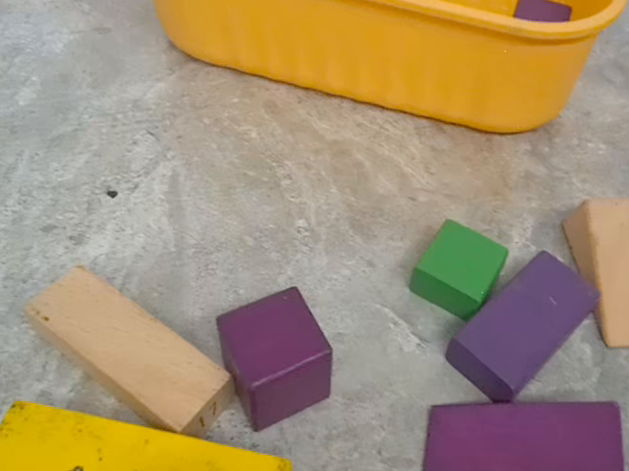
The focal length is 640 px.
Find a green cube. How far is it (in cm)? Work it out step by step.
Location: (458, 269)
Edge pixels: (439, 306), (478, 233)
Apparent span = √((478 − 439)² + (306 − 233)²) = 83 px
True span ≈ 3.3 cm
Distance from the camera = focal length × true span / apparent span = 640 × 3.3 / 83 = 25.4 cm
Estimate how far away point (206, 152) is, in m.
0.30
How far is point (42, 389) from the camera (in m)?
0.22
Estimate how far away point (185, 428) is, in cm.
20.4
